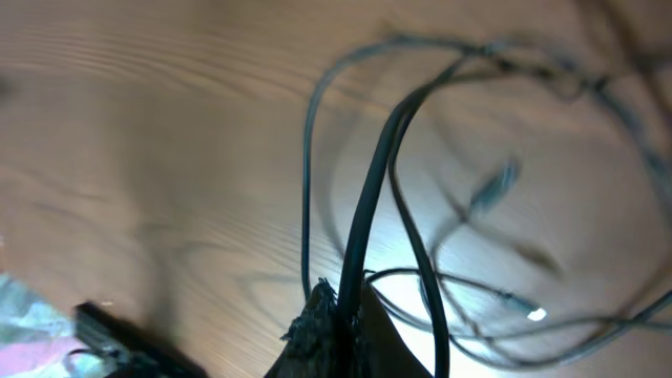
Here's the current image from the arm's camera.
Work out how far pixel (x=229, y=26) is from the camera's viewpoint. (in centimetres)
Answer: approximately 38.1 cm
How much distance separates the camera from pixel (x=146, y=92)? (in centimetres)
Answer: approximately 46.0 cm
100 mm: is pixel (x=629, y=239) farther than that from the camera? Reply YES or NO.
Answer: YES
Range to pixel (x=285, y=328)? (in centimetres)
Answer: approximately 39.4 cm
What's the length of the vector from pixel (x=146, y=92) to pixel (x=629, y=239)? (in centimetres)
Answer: approximately 53.8 cm
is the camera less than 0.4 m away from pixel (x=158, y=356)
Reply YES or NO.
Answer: NO
